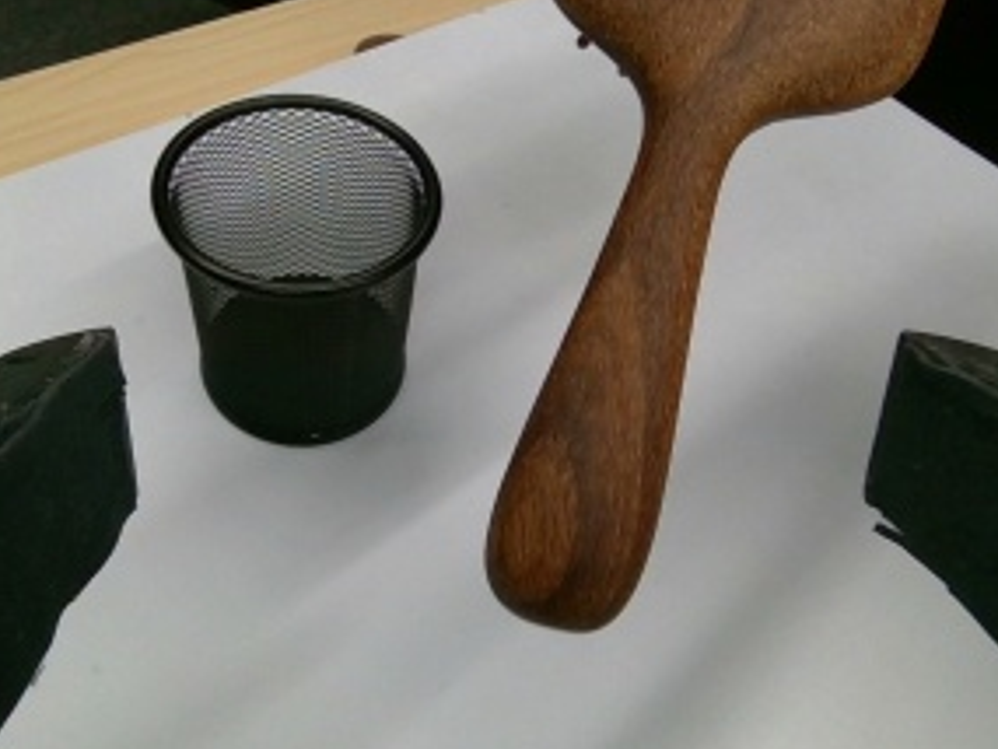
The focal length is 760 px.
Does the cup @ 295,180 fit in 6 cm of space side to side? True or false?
False
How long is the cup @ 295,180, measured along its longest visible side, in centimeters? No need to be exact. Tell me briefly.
About 13 cm.
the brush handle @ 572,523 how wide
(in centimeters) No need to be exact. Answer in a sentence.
I'd estimate 2 cm.
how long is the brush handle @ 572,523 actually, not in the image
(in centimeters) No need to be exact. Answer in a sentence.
I'd put the brush handle @ 572,523 at 10 cm.
